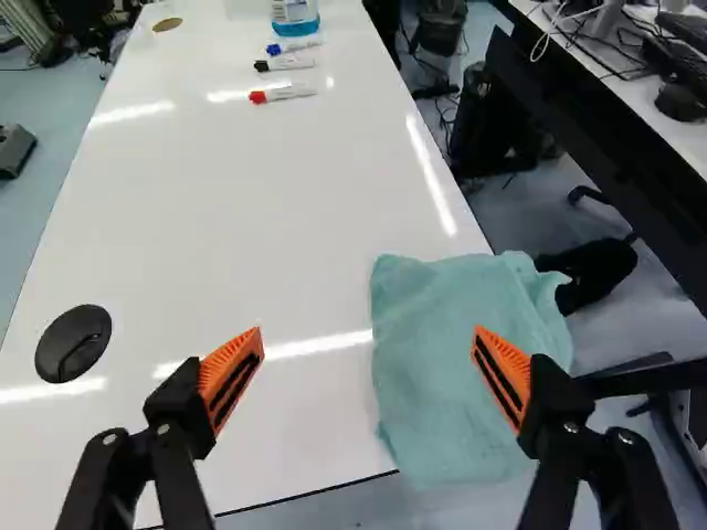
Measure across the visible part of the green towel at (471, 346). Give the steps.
Physical size ≈ 18.1 cm
Endpoints: (468, 255), (476, 481)
Size in pixels = √((476 - 468)² + (481 - 255)²) = 226 px
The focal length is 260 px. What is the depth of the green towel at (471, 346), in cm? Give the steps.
Depth = focal length × physical size / size in pixels = 260 × 18.1 / 226 = 20.8 cm
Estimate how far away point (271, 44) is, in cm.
55.4
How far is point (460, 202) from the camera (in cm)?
36.7
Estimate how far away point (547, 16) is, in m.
0.609
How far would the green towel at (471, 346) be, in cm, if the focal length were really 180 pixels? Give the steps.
Depth = focal length × physical size / size in pixels = 180 × 18.1 / 226 = 14.4 cm
